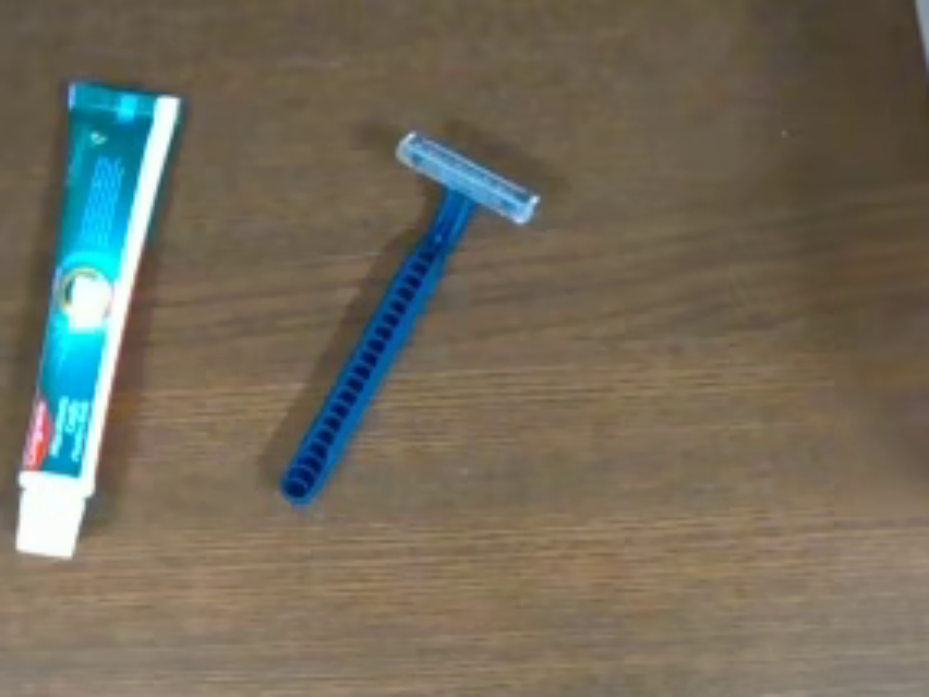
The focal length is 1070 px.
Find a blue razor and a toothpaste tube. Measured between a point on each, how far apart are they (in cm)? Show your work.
Blue razor: at (426, 155), depth ~ 31.6 cm
Toothpaste tube: at (122, 122), depth ~ 32.7 cm
Offset across the image ~ 9.5 cm
Depth offset = 32.7 - 31.6 = 1.1 cm
Distance = sqrt(offset across the image**2 + depth offset**2) = sqrt(9.5**2 + 1.1**2) = 9.6 cm
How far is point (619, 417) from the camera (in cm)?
32.0
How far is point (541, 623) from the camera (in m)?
0.32
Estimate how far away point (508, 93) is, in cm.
33.0
